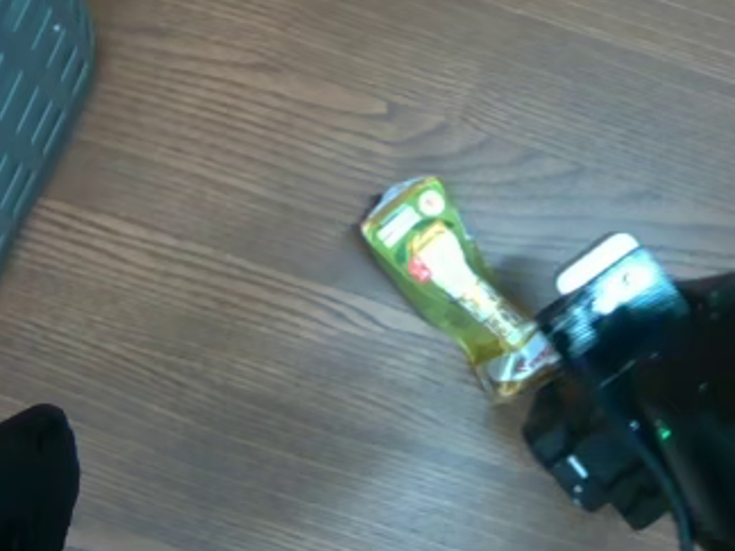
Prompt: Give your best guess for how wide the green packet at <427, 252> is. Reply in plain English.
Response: Edge to edge, the green packet at <427, 252> spans 0.045m.

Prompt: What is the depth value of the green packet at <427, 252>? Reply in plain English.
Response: The z-distance from the camera to the green packet at <427, 252> is 0.402m.

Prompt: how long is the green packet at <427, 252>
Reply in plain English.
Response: The maximum extent of the green packet at <427, 252> is roughly 0.136m.

